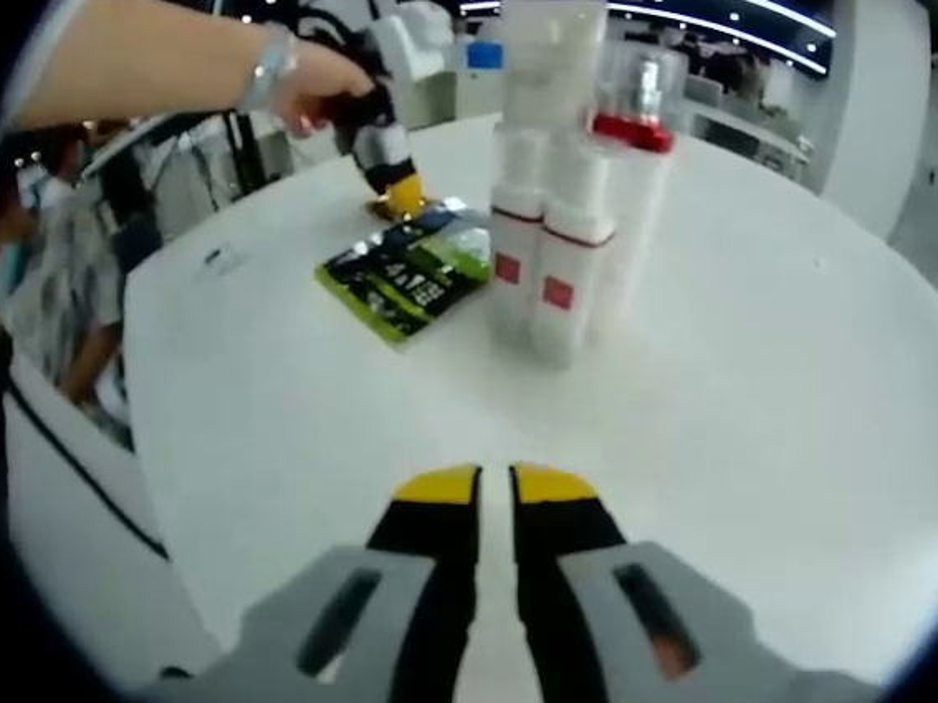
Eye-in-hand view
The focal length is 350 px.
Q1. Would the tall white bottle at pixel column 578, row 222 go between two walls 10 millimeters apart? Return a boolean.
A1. False

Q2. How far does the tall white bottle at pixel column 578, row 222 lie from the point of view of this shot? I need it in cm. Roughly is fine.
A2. 13

